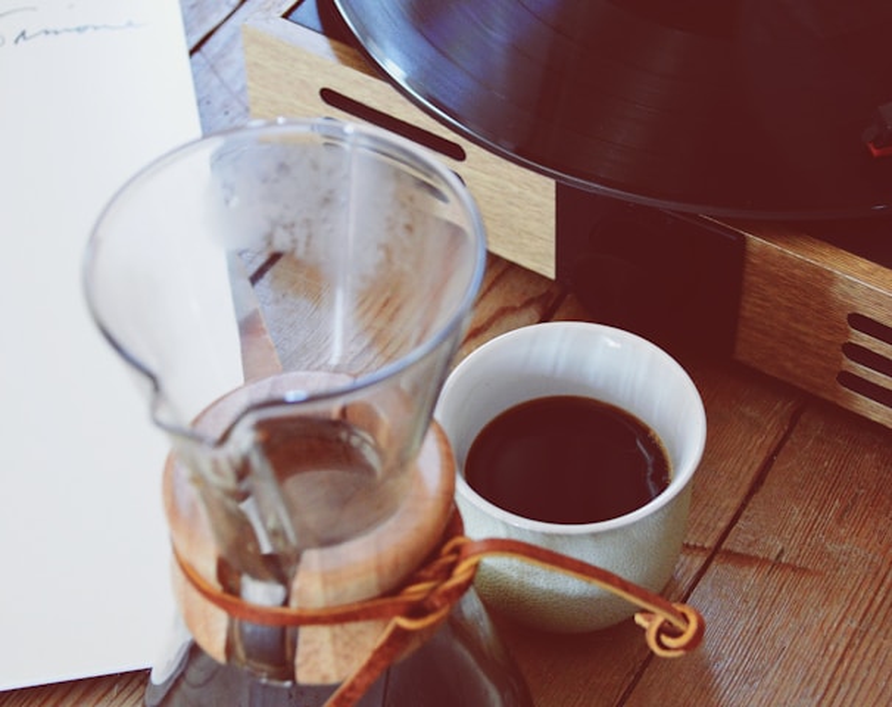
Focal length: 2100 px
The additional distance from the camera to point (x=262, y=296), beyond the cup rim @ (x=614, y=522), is 140 millimeters.
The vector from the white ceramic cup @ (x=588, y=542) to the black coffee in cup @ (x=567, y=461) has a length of 62 millimeters.
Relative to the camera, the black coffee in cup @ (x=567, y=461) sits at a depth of 696 millimeters.
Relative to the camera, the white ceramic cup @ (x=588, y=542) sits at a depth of 638 millimeters.
